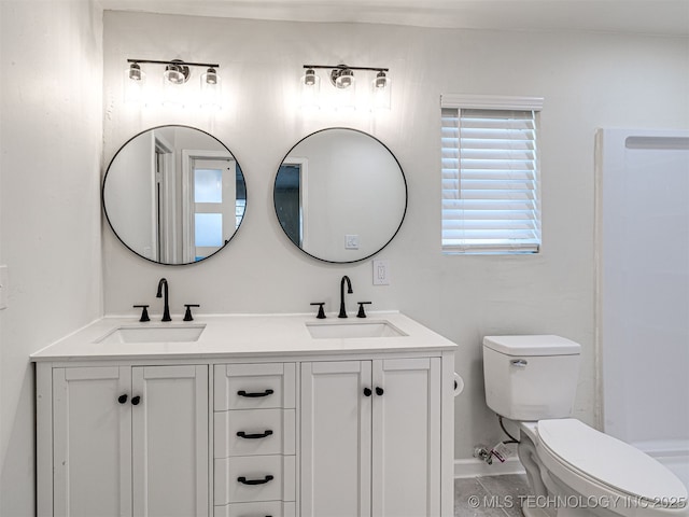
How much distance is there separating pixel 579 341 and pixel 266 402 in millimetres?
1727

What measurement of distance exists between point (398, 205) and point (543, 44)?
1.17 m

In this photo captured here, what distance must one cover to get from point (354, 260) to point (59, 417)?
1.34 metres

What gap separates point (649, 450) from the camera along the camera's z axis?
7.19 feet

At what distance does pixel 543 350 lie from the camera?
193 cm

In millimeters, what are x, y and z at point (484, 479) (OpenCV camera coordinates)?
(723, 1138, 2131)

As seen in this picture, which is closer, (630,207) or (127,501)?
(127,501)

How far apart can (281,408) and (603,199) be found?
1.95 meters

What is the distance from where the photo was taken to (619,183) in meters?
2.21

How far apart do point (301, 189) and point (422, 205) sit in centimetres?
63

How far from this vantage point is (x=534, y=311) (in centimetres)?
222

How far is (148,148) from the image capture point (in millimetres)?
1989

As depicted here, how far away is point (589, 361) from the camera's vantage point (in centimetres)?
223

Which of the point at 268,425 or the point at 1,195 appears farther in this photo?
the point at 268,425

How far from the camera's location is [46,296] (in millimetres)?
1446

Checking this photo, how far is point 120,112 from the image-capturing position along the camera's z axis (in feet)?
6.51

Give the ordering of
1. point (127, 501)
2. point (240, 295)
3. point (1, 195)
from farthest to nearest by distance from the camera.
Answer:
point (240, 295), point (127, 501), point (1, 195)

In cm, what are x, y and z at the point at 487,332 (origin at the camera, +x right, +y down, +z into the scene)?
(76, 39, 220)

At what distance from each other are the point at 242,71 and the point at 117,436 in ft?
5.51

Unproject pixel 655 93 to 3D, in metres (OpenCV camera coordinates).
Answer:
(1.70, -0.90, 2.27)

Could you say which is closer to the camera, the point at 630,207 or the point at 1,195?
the point at 1,195

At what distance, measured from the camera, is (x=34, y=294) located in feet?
4.50

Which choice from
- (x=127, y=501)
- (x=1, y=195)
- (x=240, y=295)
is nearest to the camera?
(x=1, y=195)
